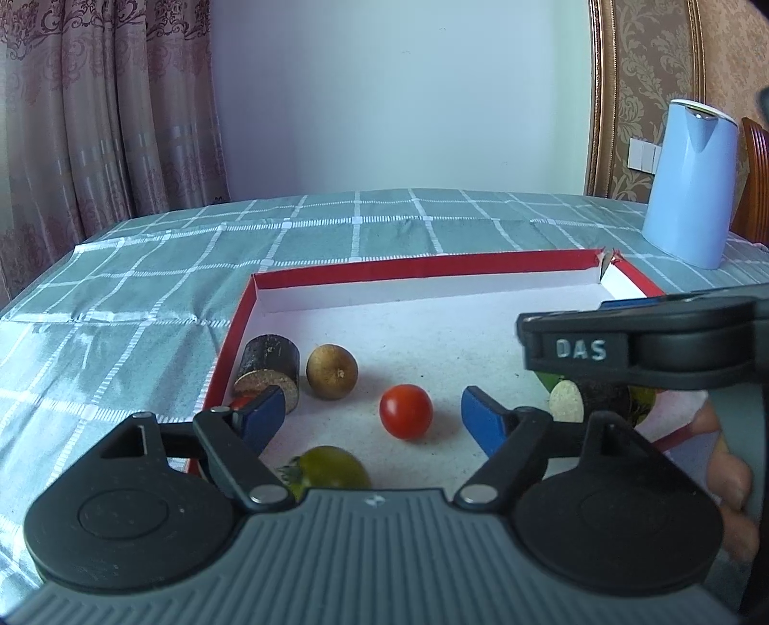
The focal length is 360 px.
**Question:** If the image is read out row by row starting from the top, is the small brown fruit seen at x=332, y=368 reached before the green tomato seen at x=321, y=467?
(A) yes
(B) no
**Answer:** A

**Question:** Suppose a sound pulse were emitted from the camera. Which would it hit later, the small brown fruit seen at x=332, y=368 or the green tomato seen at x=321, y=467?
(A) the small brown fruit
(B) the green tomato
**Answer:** A

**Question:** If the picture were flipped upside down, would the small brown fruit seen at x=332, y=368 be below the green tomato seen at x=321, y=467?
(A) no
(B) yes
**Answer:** B

